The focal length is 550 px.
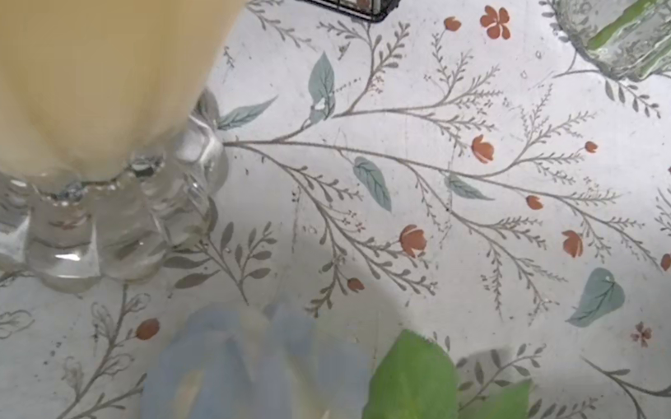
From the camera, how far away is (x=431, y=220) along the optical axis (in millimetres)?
225

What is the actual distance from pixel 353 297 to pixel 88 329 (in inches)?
3.60

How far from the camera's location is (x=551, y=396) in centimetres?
21.6

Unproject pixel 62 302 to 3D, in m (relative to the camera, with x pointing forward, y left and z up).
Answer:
(0.176, 0.087, -0.029)

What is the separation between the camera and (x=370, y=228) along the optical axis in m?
0.22

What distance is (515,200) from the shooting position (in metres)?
0.24

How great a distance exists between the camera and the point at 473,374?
209mm

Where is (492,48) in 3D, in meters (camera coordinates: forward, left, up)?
(0.260, -0.071, 0.065)

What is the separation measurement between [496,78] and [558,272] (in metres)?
0.09

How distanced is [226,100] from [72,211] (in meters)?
0.07

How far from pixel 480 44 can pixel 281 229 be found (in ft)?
0.41

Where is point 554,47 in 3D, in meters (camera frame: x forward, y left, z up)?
(0.272, -0.103, 0.069)

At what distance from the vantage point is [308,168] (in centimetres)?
21.6

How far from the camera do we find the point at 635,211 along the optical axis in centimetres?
25.7

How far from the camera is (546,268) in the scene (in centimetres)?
23.4

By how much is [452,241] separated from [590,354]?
0.07 meters

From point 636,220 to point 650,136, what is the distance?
44 millimetres

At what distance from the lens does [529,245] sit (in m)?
0.23
